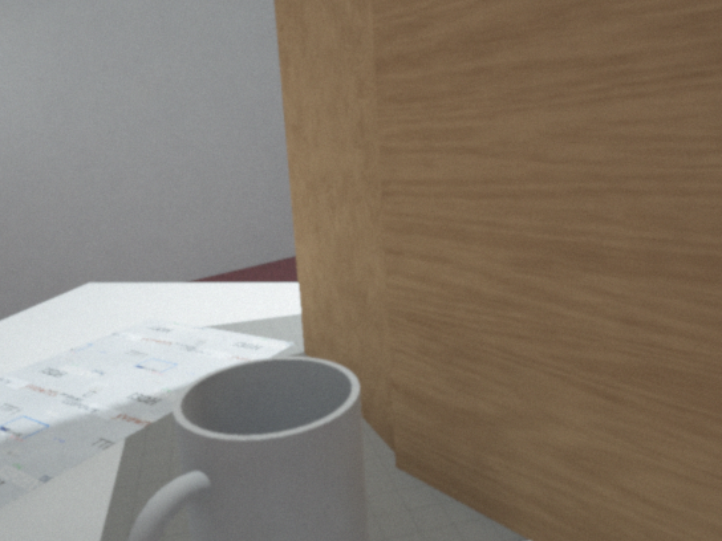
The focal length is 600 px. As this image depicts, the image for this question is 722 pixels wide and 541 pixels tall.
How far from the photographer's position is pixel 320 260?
1.566 feet

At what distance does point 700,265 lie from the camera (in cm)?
21.6

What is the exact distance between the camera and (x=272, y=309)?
0.71 metres

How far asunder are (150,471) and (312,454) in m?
0.22

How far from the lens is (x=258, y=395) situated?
0.900ft

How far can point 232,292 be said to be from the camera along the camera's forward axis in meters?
0.80

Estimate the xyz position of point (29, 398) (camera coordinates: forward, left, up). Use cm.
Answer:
(50.0, 28.1, -10.9)

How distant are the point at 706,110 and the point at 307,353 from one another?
0.41 m

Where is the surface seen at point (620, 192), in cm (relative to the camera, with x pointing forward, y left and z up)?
(23.1, -9.9, 3.0)

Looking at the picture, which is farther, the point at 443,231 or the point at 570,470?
the point at 443,231

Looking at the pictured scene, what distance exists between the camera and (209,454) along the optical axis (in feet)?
0.69

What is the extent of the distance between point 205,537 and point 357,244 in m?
0.22

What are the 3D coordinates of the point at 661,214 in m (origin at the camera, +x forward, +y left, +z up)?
(0.222, -0.109, 0.021)

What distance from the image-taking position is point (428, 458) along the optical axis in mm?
345

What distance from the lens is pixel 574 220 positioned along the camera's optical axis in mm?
248

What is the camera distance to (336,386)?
262 millimetres

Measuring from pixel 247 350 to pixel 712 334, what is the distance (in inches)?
17.14

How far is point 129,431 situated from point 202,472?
0.25 metres

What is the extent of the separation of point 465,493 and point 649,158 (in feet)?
0.66
